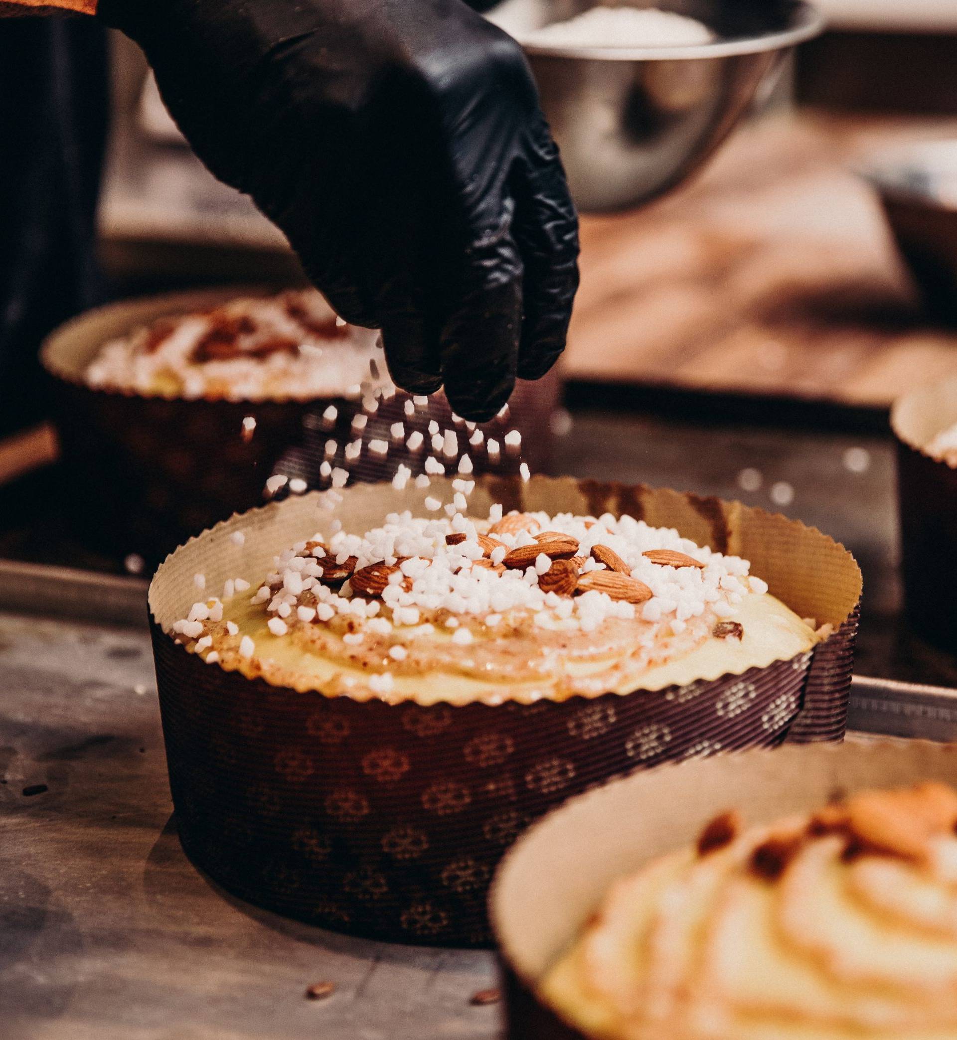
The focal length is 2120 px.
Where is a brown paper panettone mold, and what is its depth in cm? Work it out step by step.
Location: (446, 763)
Endpoints: (176, 800), (852, 618)
Apparent size = sqrt((852 - 176)^2 + (800 - 618)^2) = 700 px
Real size ≈ 20.5 cm
Distance = focal length * real size / apparent size = 2120 * 20.5 / 700 = 62.1 cm
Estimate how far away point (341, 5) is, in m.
0.658
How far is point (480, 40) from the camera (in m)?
0.651
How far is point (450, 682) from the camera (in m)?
0.634
